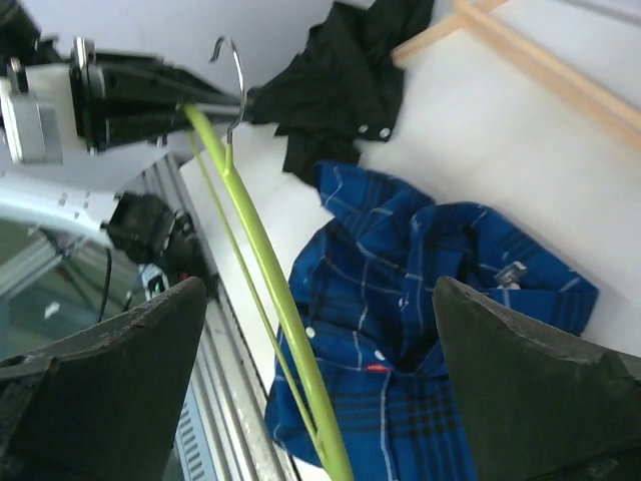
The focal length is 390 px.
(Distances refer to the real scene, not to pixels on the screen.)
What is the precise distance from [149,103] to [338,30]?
425mm

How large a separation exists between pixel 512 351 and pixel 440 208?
0.36 meters

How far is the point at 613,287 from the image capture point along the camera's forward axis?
397 millimetres

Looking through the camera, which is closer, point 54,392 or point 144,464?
point 54,392

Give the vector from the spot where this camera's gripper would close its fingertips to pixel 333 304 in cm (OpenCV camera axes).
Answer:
(1.1, 4.7, 24.4)

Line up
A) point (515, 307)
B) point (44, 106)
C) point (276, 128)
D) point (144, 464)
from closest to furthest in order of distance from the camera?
1. point (144, 464)
2. point (44, 106)
3. point (515, 307)
4. point (276, 128)

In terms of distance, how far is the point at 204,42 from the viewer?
0.73 m

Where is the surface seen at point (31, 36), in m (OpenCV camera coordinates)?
(-0.220, -0.153, 0.292)

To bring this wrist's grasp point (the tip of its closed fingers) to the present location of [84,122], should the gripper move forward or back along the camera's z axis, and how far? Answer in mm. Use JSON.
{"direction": "forward", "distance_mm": 134}

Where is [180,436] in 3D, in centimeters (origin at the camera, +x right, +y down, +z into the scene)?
(-18.0, 24.7, 48.9)

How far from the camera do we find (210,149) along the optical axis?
0.864ft

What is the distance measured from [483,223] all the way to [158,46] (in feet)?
2.08

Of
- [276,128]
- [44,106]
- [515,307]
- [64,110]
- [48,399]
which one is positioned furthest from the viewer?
[276,128]

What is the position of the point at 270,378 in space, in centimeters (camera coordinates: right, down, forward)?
(-6.6, 17.1, 48.5)

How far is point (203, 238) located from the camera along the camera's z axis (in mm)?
663

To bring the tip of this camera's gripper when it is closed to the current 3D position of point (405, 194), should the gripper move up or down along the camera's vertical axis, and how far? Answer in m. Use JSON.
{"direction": "up", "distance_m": 0.069}

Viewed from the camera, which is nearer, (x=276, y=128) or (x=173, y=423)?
(x=173, y=423)

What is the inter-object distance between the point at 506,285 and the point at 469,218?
9.6 cm

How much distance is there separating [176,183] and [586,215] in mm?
683

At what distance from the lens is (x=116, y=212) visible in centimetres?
52.4

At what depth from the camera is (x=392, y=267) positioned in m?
0.43

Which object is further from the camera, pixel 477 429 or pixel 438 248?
pixel 438 248

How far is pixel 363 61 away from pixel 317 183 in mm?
225

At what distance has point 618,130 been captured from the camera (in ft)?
1.58

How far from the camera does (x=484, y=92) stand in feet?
1.96

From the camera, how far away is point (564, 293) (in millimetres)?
353

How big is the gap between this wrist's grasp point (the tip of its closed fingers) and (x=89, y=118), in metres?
0.24
